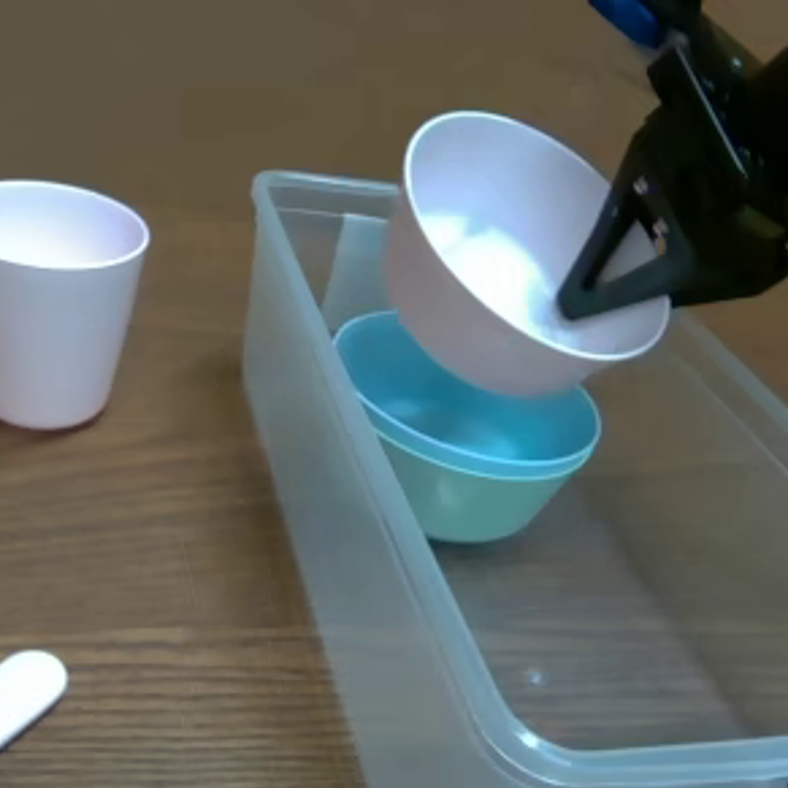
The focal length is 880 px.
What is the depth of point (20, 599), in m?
0.304
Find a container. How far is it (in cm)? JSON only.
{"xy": [713, 637], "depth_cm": 37.0}
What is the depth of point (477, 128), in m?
0.354
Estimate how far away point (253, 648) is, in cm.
31.2
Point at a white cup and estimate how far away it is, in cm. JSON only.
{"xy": [44, 242], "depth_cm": 37.1}
